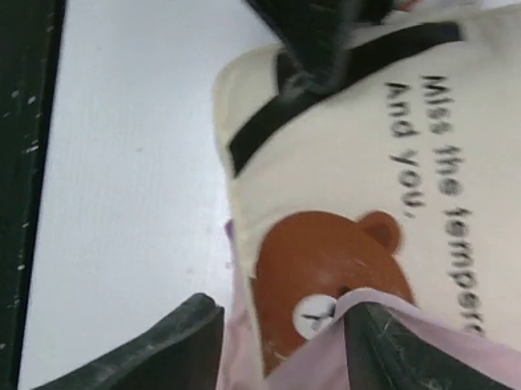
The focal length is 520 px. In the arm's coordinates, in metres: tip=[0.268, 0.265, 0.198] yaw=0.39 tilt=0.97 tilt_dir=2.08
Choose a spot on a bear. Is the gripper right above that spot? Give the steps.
Bear: at (327, 261)
Going straight down, the gripper lands at: (315, 307)
Error right in the image ~ 0.006 m
Error up in the image ~ 0.021 m
Image right, in the arm's axes = (cos(yaw), sin(yaw)) = (cos(0.39), sin(0.39)) = (0.925, 0.380)
Image up, in the arm's axes = (-sin(yaw), cos(yaw)) = (-0.380, 0.925)
Move = error right * image right + error up * image up = 0.006 * (0.925, 0.380) + 0.021 * (-0.380, 0.925) = (-0.002, 0.022) m
New position = tip + move = (0.268, 0.265) + (-0.002, 0.022) = (0.266, 0.287) m
Distance to move = sqrt((-0.002)**2 + 0.022**2) = 0.022 m
Lined up (within 0.02 m)? 0.022 >= 0.02, so no
